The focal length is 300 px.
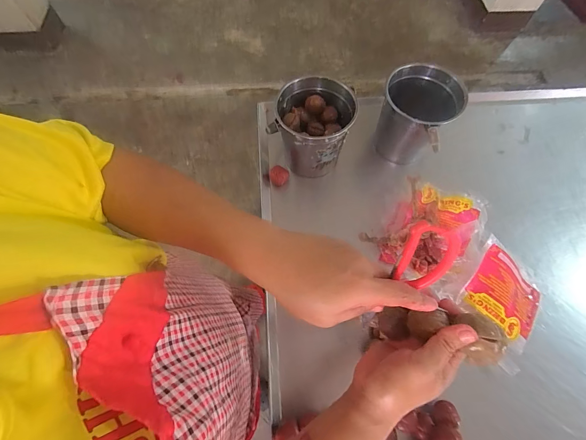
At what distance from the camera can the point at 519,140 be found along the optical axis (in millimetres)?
624

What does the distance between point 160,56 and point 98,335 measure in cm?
218.1

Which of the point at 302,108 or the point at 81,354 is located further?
the point at 302,108

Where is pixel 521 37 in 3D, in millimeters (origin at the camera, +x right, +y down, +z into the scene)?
(1466, -1168, 1900)

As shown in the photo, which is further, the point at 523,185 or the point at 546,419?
the point at 523,185

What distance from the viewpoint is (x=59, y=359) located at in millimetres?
170

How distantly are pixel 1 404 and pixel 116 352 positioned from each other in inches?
2.76

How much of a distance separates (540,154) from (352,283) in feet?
2.079

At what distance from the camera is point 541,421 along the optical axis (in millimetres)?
435

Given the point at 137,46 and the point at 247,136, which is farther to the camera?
the point at 137,46

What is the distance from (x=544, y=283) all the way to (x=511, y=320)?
105mm

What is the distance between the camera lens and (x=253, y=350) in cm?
50.4

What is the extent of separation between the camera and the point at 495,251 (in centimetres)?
47.3

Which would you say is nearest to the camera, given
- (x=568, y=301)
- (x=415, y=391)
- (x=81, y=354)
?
(x=81, y=354)

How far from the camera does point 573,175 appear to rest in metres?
0.588

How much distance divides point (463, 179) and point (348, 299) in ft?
1.568

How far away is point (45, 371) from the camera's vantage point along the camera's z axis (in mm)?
161

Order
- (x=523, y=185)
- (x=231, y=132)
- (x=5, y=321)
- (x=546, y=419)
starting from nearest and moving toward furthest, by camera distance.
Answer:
(x=5, y=321)
(x=546, y=419)
(x=523, y=185)
(x=231, y=132)

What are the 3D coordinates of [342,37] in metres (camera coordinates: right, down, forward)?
(0.320, -1.171, 1.898)

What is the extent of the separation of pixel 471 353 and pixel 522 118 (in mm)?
613

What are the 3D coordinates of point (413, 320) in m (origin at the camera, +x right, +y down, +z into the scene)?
(0.116, 0.097, 0.286)

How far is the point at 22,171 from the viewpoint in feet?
0.700

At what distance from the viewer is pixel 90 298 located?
195 mm
